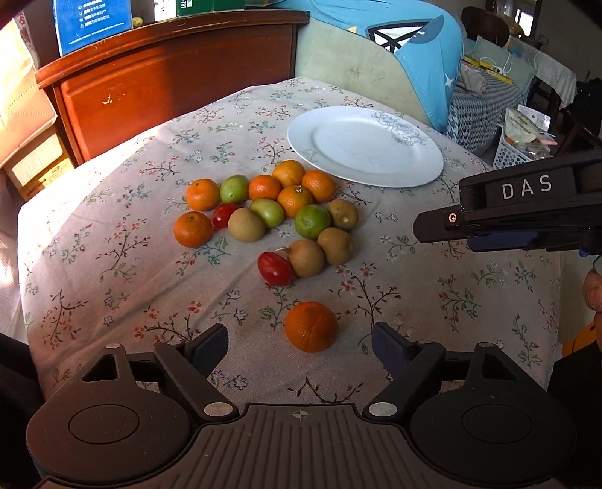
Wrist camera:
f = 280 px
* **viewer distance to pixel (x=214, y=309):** 18.9cm
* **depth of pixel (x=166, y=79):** 33.5cm
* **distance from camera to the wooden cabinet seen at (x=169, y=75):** 33.4cm
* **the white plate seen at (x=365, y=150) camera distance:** 33.1cm
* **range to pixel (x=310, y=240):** 21.1cm
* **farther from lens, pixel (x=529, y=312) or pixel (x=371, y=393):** pixel (x=529, y=312)
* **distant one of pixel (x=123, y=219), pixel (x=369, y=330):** pixel (x=123, y=219)
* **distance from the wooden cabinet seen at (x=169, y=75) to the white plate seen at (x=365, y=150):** 32.3cm
